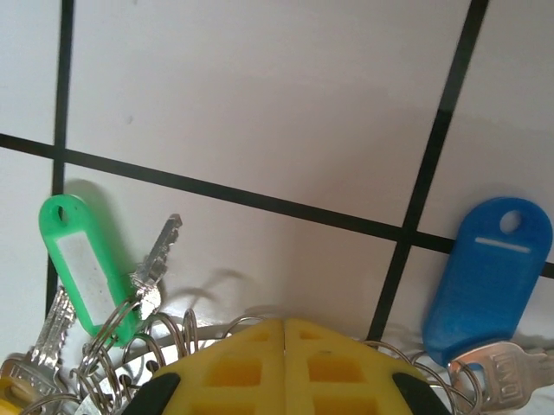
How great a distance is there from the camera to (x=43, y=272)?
10.7 cm

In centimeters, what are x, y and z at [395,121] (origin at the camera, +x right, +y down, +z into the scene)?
(2.9, -2.2, 8.3)

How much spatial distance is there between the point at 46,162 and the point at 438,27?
0.11 m

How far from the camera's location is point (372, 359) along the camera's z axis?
0.07 metres

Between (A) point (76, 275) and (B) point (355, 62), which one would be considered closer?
(B) point (355, 62)

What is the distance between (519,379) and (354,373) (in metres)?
0.06

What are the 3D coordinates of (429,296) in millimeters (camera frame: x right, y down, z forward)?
(41, 23, 92)

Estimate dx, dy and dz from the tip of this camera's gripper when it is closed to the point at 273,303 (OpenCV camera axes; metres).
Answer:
(-0.003, -0.008, 0.005)

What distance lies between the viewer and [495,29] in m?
0.08

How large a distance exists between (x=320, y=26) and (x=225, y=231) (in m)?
0.06

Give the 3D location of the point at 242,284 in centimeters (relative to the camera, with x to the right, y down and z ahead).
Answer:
(-1.0, 2.1, 9.8)

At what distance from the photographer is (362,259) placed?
0.09 metres

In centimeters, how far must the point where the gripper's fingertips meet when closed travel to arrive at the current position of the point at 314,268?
2.0

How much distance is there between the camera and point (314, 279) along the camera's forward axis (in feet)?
0.31

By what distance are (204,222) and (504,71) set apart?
0.271 ft

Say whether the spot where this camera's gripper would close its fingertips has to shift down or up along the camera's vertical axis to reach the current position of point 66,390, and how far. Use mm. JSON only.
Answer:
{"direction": "down", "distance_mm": 27}

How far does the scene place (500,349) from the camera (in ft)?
0.30

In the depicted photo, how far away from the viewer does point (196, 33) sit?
8.5 cm

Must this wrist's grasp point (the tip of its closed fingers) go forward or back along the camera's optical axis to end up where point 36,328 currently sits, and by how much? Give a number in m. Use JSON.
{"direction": "forward", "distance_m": 0.019}

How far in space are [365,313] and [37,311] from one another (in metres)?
0.10

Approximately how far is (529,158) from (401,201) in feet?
0.10

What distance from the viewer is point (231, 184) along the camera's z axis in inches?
3.64

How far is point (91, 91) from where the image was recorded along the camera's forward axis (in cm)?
9.2
